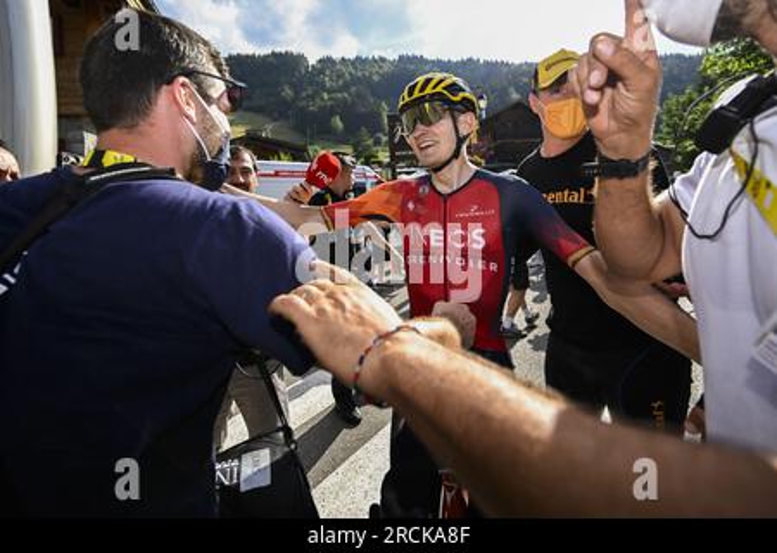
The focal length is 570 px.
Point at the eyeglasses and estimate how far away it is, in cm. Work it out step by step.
Position in the image: (230, 90)
Endpoints: (180, 71), (244, 97)
Apparent span = sqrt((244 - 180)**2 + (97 - 71)**2) = 69 px
Physical span ~ 10.8 cm
Depth = focal length * physical span / apparent span = 570 * 10.8 / 69 = 89.2 cm
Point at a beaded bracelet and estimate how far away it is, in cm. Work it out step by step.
Position in the image: (366, 355)
Endpoints: (360, 398), (399, 325)
Apparent span = sqrt((399 - 360)**2 + (398 - 325)**2) = 83 px
Physical span ~ 7.2 cm
Depth = focal length * physical span / apparent span = 570 * 7.2 / 83 = 49.4 cm
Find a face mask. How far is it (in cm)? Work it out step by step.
Position in the image: (216, 159)
Endpoints: (195, 92), (214, 190)
Apparent span = sqrt((214 - 195)**2 + (190 - 92)**2) = 100 px
Physical span ~ 15.2 cm
Depth = focal length * physical span / apparent span = 570 * 15.2 / 100 = 86.6 cm
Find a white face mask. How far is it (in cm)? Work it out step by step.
Position in the image: (218, 123)
Endpoints: (195, 90), (216, 154)
Apparent span = sqrt((216 - 195)**2 + (154 - 90)**2) = 67 px
Physical span ~ 10.1 cm
Depth = focal length * physical span / apparent span = 570 * 10.1 / 67 = 85.9 cm
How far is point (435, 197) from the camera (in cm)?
131.5
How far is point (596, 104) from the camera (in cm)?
77.0
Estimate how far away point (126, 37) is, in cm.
77.3
